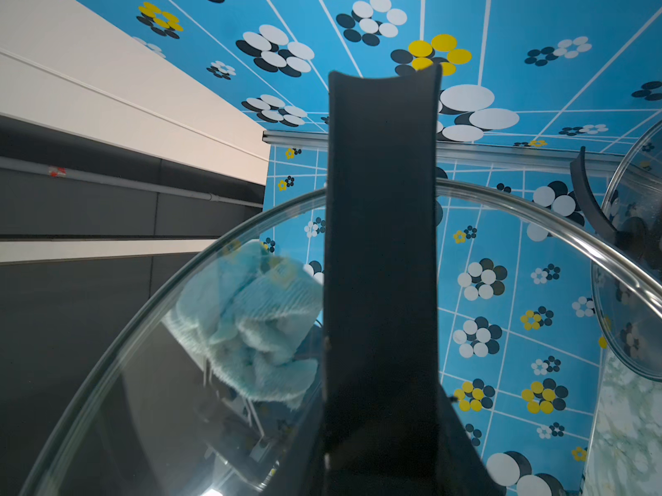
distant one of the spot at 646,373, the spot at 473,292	the spot at 473,292
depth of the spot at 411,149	8.5 cm
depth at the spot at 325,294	8.3 cm
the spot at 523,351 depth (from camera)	61.7 cm
